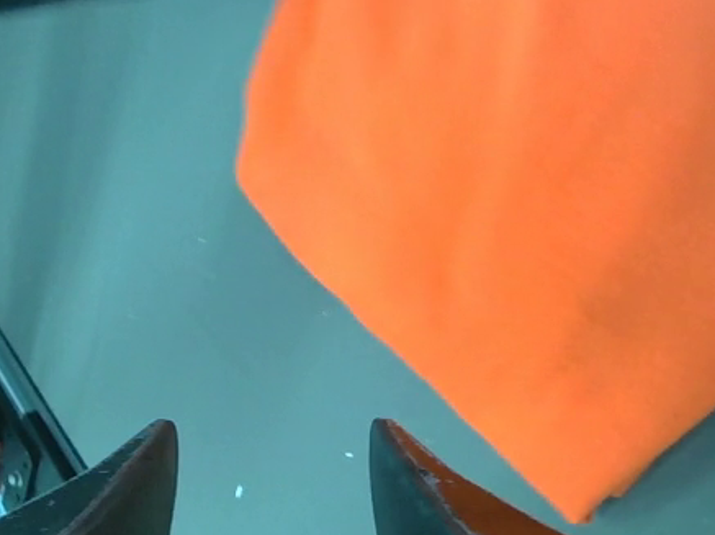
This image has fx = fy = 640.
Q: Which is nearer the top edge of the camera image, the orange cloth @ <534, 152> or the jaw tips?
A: The orange cloth @ <534, 152>.
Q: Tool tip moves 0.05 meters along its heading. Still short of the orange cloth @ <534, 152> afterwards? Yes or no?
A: Yes.
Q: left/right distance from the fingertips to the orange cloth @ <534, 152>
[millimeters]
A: Right by 80 millimeters.
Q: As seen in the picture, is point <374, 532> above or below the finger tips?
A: Below.
